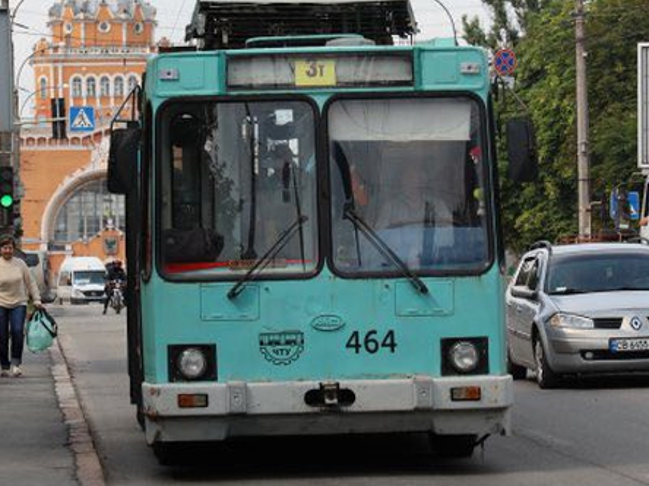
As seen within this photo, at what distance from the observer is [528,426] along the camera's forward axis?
17619mm

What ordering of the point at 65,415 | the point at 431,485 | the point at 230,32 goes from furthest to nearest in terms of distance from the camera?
the point at 65,415
the point at 230,32
the point at 431,485

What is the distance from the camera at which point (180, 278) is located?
44.6ft

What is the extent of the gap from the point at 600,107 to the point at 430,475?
65817 millimetres

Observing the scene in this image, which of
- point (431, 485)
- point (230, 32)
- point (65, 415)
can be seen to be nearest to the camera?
point (431, 485)

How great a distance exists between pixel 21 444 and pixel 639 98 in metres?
52.9

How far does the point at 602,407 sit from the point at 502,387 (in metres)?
6.18

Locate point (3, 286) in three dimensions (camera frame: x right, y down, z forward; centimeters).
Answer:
(-398, 54, 2707)

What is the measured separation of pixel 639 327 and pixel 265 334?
364 inches

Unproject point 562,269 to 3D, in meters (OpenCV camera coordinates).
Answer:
(2.55, 0.28, 23.65)

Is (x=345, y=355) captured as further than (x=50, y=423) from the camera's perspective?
No

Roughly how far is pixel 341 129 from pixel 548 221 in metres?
64.0

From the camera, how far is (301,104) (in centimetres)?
1376

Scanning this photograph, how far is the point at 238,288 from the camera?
13.6m

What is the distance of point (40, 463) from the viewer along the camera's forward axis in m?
14.9

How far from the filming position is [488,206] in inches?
544

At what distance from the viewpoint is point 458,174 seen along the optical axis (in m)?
13.7

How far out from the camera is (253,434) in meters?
13.7

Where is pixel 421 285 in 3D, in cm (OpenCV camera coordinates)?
(60, 26, 1360)

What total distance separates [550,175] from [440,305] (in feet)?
208

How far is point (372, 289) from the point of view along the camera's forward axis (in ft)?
44.7

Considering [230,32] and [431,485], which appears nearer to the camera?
[431,485]

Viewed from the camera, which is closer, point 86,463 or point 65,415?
point 86,463
